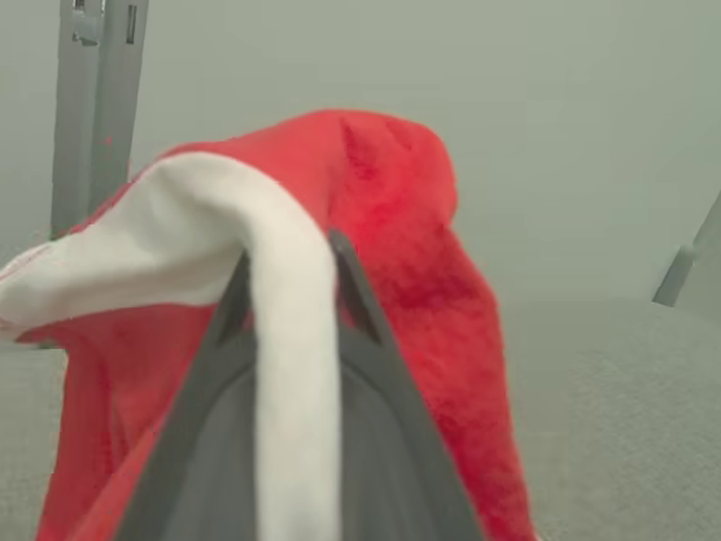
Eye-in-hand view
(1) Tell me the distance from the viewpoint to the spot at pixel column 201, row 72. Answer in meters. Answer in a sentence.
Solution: The distance between the lens and the spot at pixel column 201, row 72 is 0.552 meters.
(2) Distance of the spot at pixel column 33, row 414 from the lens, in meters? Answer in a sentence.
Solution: Measured from the camera, the spot at pixel column 33, row 414 is 0.283 meters away.
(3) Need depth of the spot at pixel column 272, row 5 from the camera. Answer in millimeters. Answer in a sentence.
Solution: In this image, the depth of the spot at pixel column 272, row 5 is roughly 550 millimeters.
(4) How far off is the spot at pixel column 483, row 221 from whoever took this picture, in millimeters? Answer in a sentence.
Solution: Measured from the camera, the spot at pixel column 483, row 221 is 825 millimeters away.
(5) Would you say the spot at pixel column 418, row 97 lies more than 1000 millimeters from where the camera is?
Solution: No
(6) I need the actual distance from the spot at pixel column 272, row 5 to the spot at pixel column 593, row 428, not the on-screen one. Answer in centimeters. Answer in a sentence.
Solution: Between the spot at pixel column 272, row 5 and the spot at pixel column 593, row 428, the distance is 42.2 centimeters.
